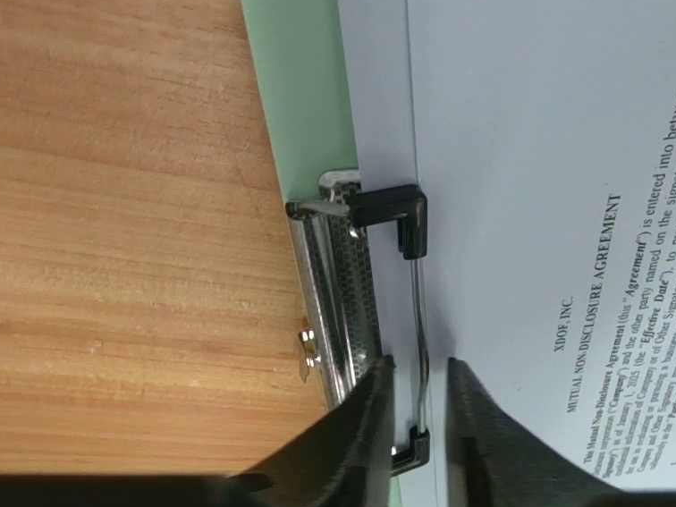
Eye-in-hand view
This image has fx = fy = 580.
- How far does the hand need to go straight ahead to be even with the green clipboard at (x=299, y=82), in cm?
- 1.7 centimeters
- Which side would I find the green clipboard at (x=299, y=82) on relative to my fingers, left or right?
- left
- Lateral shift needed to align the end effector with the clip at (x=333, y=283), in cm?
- left by 1.9 centimeters
